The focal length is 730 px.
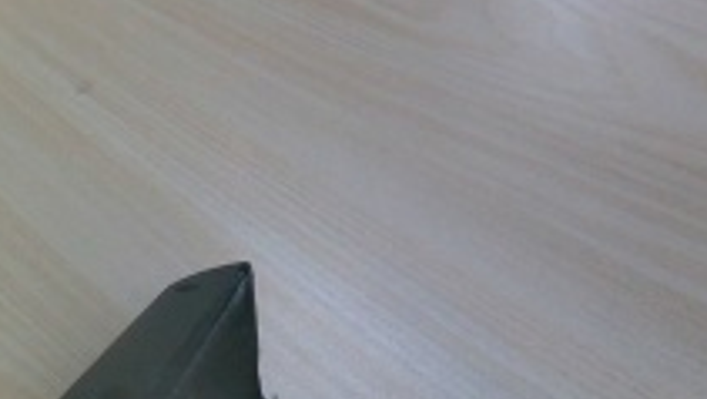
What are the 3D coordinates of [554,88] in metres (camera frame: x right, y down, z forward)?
(0.056, -0.031, 0.201)

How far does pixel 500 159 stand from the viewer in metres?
0.19

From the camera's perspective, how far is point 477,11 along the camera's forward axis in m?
0.23

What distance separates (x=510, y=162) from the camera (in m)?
0.19

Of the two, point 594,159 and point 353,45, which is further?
point 353,45

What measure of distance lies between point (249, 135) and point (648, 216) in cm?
11.4

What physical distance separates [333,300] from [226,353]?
0.289ft

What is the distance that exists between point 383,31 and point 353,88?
26 mm

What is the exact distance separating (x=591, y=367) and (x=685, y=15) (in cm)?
11.6

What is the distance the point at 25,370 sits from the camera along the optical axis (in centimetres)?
18.3

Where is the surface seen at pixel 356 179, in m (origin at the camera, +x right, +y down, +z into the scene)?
(0.001, -0.005, 0.197)

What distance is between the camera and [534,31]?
21.8 cm

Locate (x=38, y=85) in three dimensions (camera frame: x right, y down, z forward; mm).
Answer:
(-104, -37, 258)

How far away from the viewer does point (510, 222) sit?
0.17 m

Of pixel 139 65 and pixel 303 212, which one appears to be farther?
pixel 139 65

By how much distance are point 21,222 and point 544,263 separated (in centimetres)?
14.7

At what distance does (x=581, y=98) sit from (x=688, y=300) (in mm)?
68

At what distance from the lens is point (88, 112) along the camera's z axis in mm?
242

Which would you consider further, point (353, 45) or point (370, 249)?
point (353, 45)

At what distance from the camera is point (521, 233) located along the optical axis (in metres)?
0.17

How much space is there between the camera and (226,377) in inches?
3.42
